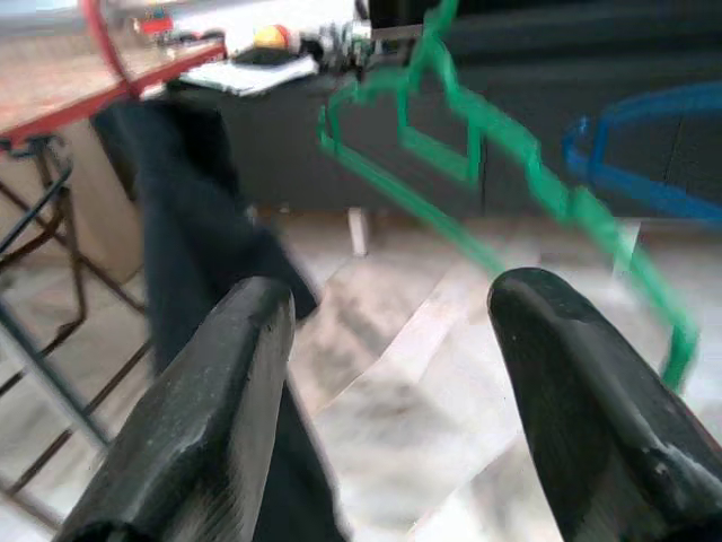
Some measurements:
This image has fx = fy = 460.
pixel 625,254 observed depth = 0.174 metres
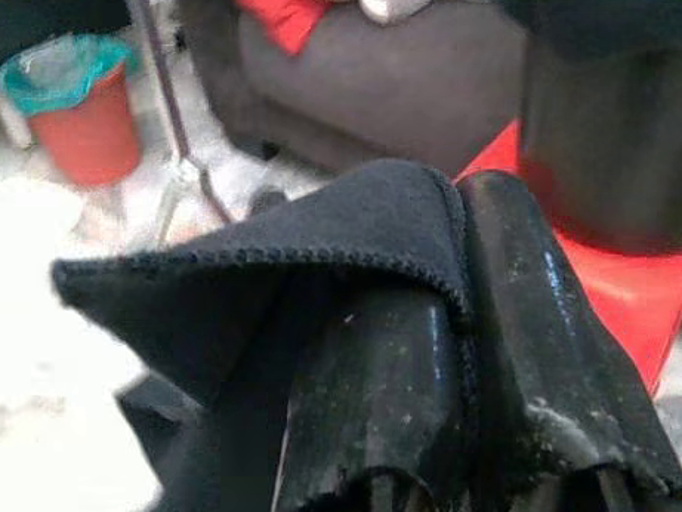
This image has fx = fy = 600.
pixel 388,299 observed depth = 0.061 metres
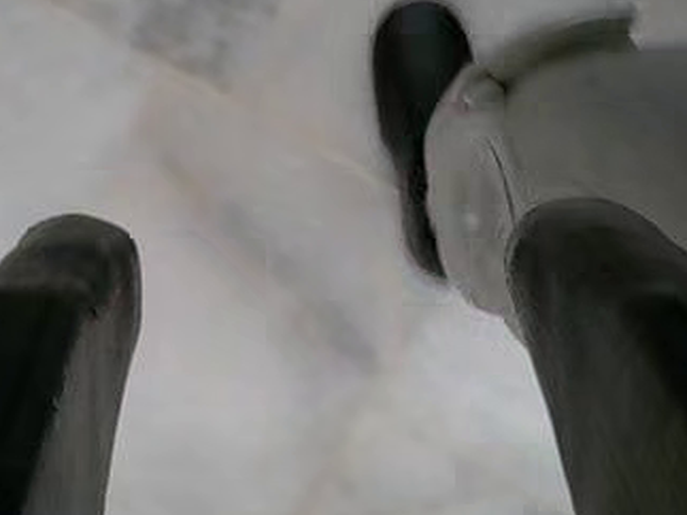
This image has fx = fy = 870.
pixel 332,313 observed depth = 0.641 metres
